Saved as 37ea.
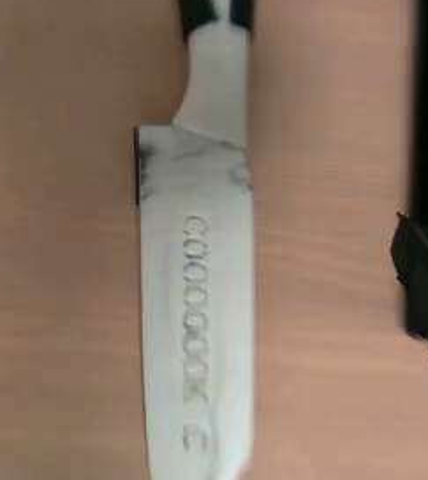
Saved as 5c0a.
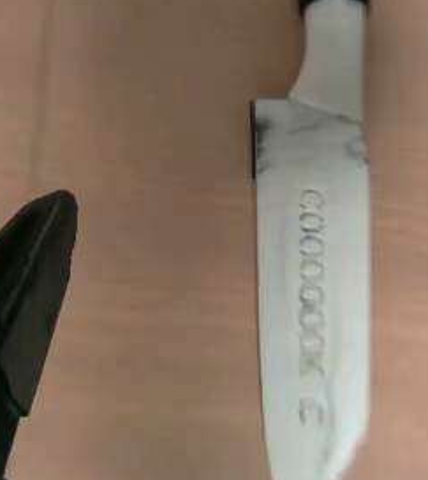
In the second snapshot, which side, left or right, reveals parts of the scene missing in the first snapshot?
Left

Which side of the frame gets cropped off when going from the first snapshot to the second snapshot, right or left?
Right

